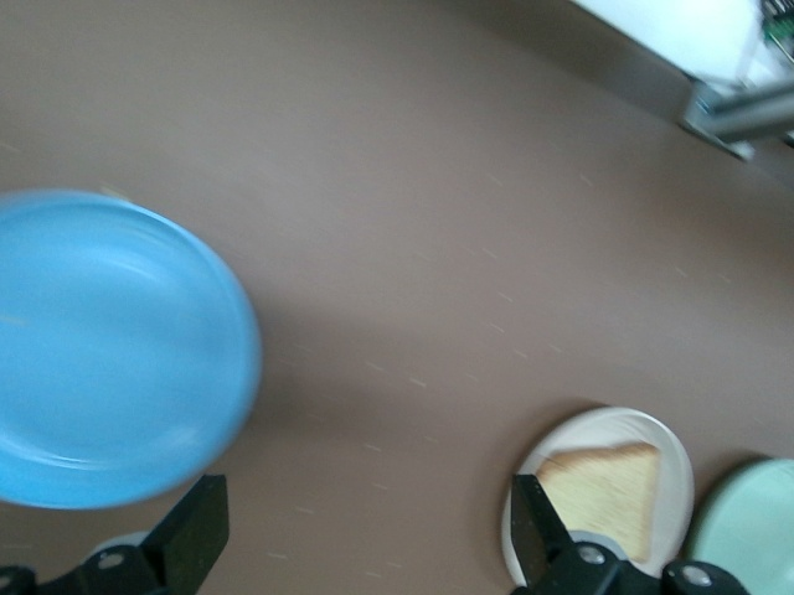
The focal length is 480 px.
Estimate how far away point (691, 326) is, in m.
0.471
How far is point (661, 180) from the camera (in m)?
0.438
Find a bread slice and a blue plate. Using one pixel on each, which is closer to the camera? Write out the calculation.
Bread slice: pixel (599, 489), depth ≈ 44.0 cm
Blue plate: pixel (130, 353), depth ≈ 32.3 cm
Depths: 32.3 < 44.0
Closer to the camera: blue plate
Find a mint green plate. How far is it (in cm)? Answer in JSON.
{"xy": [742, 533], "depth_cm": 52.4}
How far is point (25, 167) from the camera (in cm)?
29.7
